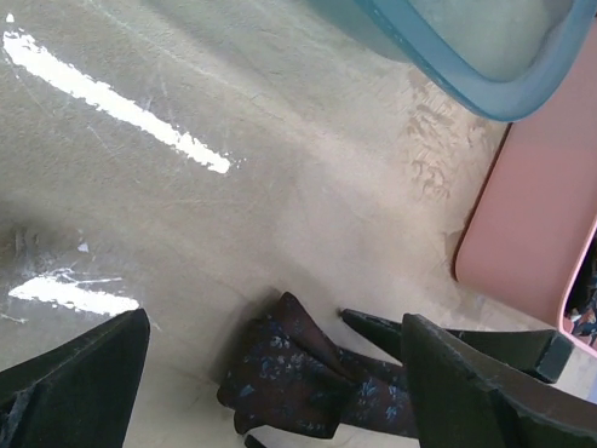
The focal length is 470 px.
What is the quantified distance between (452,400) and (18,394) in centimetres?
8.3

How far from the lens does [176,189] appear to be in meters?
0.191

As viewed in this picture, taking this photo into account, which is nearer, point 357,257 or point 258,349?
point 258,349

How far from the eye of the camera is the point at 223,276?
216 mm

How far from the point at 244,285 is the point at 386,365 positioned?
0.137 m

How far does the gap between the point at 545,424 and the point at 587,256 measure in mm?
324

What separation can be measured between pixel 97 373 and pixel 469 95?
0.147 meters

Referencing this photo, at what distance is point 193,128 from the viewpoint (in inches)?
7.45

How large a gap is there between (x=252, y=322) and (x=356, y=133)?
112mm

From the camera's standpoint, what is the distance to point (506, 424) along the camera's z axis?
7.3cm

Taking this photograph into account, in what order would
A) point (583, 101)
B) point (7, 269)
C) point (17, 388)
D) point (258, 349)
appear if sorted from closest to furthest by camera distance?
point (17, 388), point (7, 269), point (258, 349), point (583, 101)

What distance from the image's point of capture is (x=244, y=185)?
0.212 m

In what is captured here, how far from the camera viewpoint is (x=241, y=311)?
0.751 feet

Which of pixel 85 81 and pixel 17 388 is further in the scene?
pixel 85 81

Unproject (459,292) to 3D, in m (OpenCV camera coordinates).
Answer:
(0.127, 0.054, 0.371)

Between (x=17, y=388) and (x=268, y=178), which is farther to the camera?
(x=268, y=178)

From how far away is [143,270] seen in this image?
0.189 metres

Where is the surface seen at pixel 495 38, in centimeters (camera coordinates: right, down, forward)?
(13.1, -12.3, 31.6)

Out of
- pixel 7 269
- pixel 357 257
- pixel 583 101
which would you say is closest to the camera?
pixel 7 269

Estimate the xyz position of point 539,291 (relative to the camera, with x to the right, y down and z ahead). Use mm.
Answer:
(153, 43, 296)

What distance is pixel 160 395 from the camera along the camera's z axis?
0.685 ft

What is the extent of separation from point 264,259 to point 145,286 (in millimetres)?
60

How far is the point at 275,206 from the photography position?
22.6 centimetres
